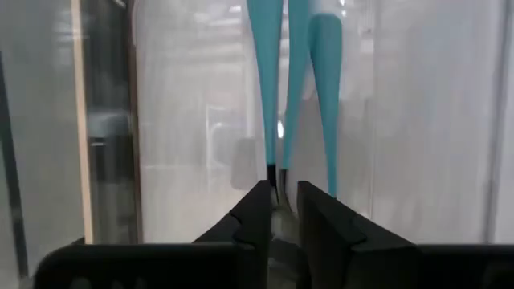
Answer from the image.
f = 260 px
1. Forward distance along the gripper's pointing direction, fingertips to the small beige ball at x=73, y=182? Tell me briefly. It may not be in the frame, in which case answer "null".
null
2. whats the distance to the teal-handled spoon at x=263, y=80 from the gripper fingers
Use a full sentence. It may not be in the frame, in which case answer "null".
The teal-handled spoon at x=263, y=80 sits 5.4 centimeters from the gripper's fingertips.
